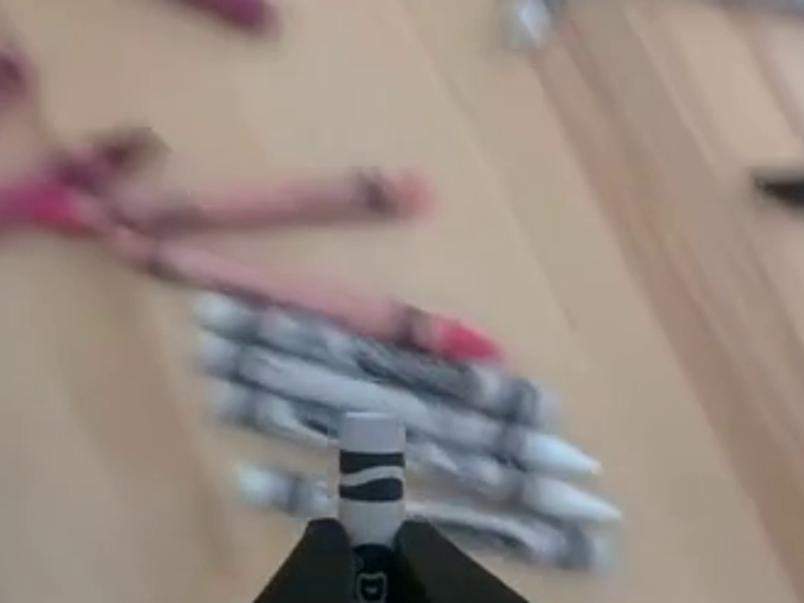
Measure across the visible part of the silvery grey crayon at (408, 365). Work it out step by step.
Real span ≈ 8.3 cm
Edges: (197, 303), (555, 409)
Span in the image = √((555 − 197)² + (409 − 303)²) = 373 px
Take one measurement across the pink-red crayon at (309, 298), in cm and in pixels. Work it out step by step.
Real span ≈ 9.3 cm
Edges: (108, 245), (498, 349)
Span in the image = √((498 − 108)² + (349 − 245)²) = 404 px
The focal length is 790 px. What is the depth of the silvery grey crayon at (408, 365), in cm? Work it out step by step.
Distance from the camera = focal length × real span / span in the image = 790 × 8.3 / 373 = 17.6 cm
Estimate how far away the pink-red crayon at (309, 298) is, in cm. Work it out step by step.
Distance from the camera = focal length × real span / span in the image = 790 × 9.3 / 404 = 18.2 cm
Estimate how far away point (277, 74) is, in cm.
19.2
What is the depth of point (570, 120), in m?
0.19
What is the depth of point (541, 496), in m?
0.17
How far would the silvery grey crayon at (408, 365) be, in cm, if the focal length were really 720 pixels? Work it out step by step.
Distance from the camera = focal length × real span / span in the image = 720 × 8.3 / 373 = 16.0 cm
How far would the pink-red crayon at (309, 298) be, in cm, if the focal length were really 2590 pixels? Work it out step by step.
Distance from the camera = focal length × real span / span in the image = 2590 × 9.3 / 404 = 59.6 cm
